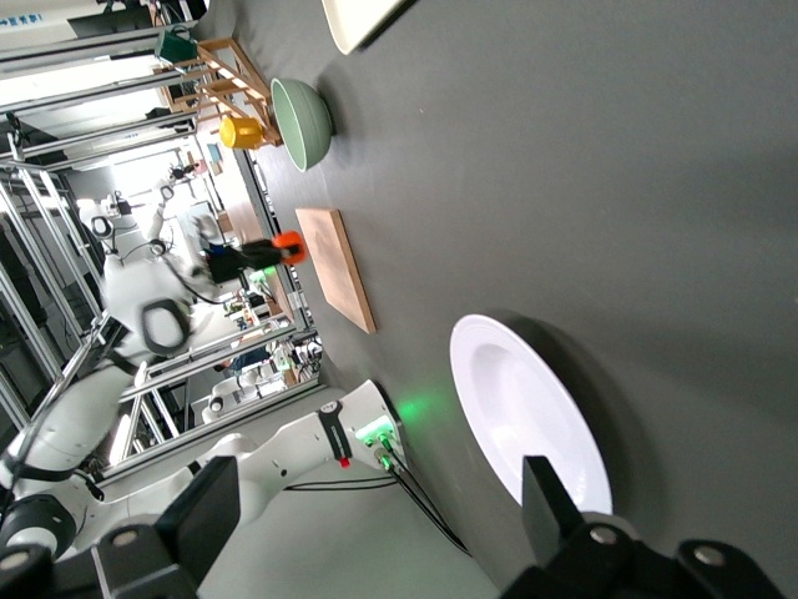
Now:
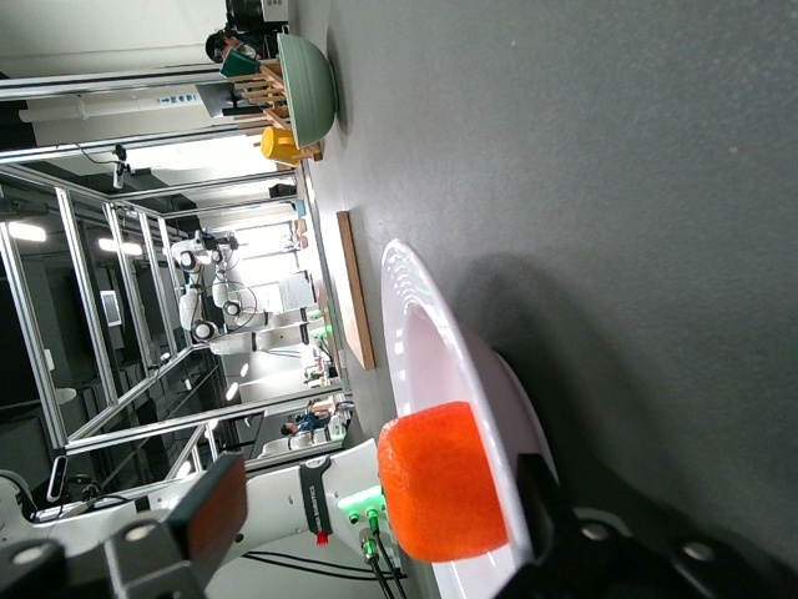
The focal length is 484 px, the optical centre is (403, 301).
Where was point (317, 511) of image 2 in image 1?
[340, 443]
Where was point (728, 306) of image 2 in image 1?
[657, 378]
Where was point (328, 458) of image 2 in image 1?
[338, 402]
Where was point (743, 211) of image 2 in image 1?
[661, 356]
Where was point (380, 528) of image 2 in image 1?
[392, 446]
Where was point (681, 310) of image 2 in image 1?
[641, 374]
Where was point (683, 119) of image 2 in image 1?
[643, 322]
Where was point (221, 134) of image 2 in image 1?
[125, 90]
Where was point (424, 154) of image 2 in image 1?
[473, 241]
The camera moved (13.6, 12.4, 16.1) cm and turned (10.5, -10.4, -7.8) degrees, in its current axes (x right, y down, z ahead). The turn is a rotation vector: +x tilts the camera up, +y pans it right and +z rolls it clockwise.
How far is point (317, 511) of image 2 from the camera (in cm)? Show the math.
Match in image 1: (340, 443)
Lens distortion: small
Without the rotation = (340, 443) rotated by (-10.5, 10.4, 7.8) degrees = (401, 539)
Disparity in x = 401 - 317 = 84 px
Pixels from centre = 401 - 403 = -2 px
Depth = (focal length * move right - pixels from centre * move ahead) / disparity = (484 * 13.6 - (-2) * 16.1) / 84 = (6582.4 - (-32.2)) / 84 = 6614.6 / 84 = 78.7 cm
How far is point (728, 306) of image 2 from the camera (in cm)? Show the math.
Match in image 1: (657, 378)
Lens distortion: small
Without the rotation = (657, 378) rotated by (-10.5, 10.4, 7.8) degrees = (780, 537)
Disparity in y = 537 - 306 = 231 px
Pixels from centre = 537 - 301 = 236 px
Depth = (focal length * move down - pixels from centre * move ahead) / disparity = (484 * 12.4 - 236 * 16.1) / 231 = (6001.6 - 3799.6) / 231 = 2202 / 231 = 9.5 cm
